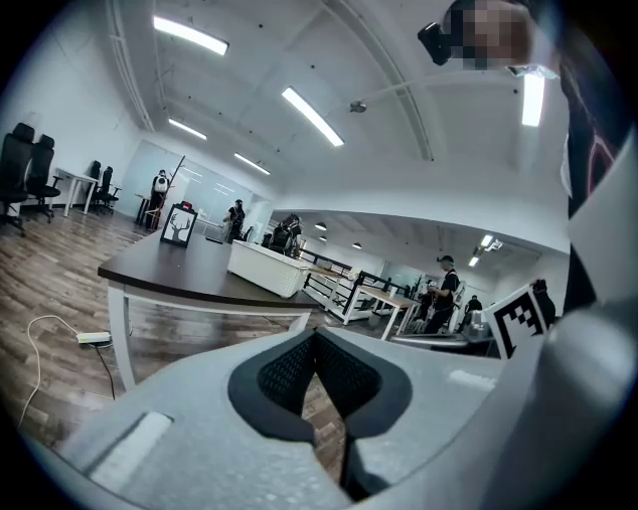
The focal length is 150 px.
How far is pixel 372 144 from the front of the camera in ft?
8.971

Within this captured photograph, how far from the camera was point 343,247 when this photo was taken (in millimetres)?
5831

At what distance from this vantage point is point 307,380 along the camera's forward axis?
0.088 m

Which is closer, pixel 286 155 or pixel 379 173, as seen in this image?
pixel 379 173

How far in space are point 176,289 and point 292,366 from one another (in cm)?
43.7

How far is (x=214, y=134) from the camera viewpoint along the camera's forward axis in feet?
11.686

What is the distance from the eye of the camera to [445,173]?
2.088 meters

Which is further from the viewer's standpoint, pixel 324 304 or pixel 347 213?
pixel 347 213

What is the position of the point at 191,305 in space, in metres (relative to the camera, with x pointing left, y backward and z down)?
(0.370, -0.356, 0.149)

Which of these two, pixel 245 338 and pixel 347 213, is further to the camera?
pixel 347 213

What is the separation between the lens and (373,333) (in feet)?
8.363

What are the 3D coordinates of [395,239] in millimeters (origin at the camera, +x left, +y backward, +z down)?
(-2650, -4922, -516)

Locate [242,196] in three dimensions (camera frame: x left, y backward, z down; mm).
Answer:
(2696, -4810, -2052)

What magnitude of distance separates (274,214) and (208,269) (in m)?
5.601

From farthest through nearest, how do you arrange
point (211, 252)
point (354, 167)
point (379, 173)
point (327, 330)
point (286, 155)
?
point (286, 155) > point (354, 167) > point (379, 173) > point (211, 252) > point (327, 330)

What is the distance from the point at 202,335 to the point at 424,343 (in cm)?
153.0

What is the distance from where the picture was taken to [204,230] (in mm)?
4002

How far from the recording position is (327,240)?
5821 millimetres

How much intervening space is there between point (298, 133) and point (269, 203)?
289.6cm

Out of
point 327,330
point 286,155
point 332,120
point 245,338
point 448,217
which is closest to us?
point 327,330

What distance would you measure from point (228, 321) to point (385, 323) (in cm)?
339.7

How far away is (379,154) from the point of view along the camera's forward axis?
2931 millimetres

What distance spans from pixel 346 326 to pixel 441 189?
293.1 cm
